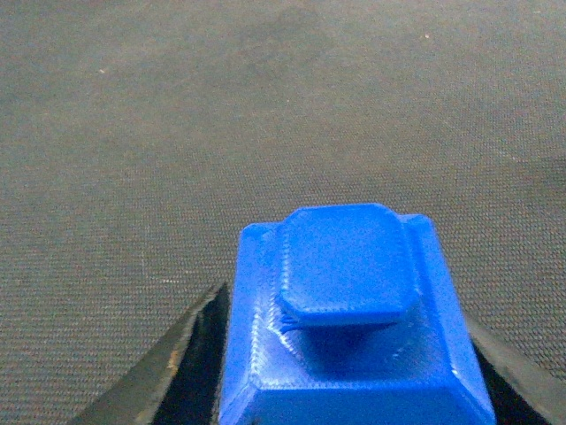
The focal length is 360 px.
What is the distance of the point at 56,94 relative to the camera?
31.5cm

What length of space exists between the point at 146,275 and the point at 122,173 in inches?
3.46

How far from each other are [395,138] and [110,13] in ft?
1.46

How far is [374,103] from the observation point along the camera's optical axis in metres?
0.25

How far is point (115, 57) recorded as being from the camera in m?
0.36

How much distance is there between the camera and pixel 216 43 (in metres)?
0.35

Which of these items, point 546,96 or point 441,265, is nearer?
point 441,265

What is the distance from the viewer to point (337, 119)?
239mm

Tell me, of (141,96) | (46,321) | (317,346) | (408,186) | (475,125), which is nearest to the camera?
(317,346)

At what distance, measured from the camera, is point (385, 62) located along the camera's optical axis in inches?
11.40

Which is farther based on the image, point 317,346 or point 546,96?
point 546,96

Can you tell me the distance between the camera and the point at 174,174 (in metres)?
0.22

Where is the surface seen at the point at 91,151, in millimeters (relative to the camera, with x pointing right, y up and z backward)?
(-137, 48, -245)

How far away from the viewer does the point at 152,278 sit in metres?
0.17

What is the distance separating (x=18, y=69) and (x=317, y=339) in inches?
17.73

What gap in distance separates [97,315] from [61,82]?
0.902 feet

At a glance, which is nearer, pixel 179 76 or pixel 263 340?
pixel 263 340

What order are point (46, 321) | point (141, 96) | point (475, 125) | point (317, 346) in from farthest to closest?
point (141, 96) → point (475, 125) → point (46, 321) → point (317, 346)

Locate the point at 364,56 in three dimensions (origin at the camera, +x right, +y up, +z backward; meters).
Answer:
(0.063, 0.140, -0.301)

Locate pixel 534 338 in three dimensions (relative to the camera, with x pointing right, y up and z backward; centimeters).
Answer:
(9.1, -4.4, -13.2)

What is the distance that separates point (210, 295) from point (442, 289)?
0.183ft

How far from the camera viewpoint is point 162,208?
0.20m

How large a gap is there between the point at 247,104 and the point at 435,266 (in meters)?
0.23
